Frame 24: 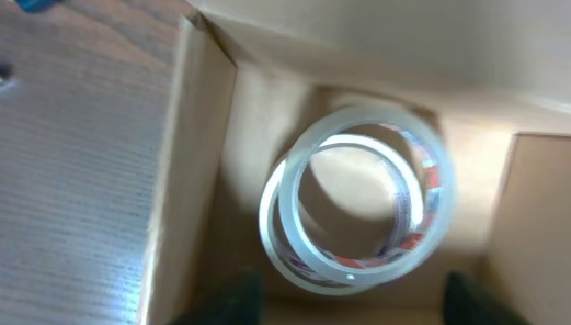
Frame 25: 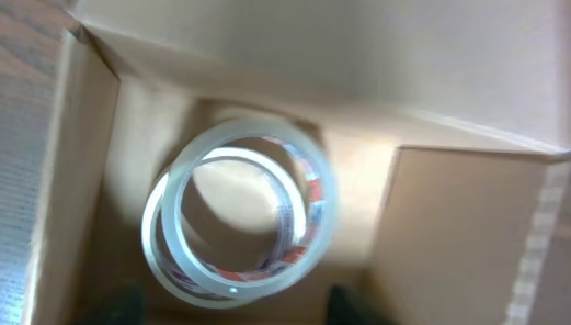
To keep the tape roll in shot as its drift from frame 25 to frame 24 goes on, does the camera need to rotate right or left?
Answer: right
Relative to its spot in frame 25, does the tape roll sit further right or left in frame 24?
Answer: right
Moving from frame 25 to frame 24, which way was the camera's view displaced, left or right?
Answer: left
